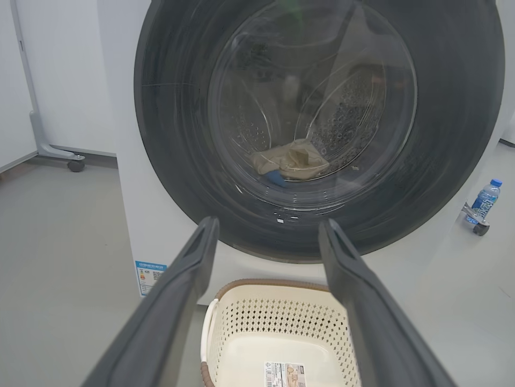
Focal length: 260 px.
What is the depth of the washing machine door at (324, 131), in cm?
34.2
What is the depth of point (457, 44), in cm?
29.6
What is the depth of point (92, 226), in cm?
79.5
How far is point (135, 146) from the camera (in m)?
0.410
